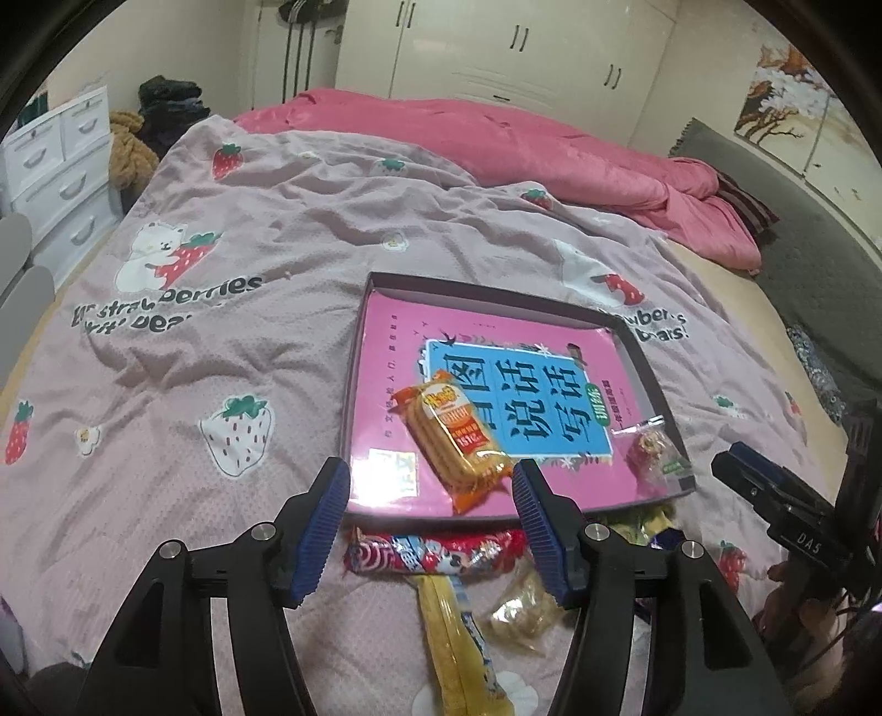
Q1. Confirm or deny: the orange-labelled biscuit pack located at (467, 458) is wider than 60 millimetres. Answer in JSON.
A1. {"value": false}

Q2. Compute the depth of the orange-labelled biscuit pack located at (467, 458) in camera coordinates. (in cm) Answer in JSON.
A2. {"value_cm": 21.8}

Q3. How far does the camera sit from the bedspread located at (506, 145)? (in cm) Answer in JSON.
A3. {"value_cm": 60.6}

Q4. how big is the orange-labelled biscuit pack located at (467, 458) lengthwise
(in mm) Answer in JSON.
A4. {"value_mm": 90}

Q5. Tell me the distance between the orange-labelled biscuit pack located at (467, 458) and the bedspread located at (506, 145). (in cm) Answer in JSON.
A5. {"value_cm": 69.4}

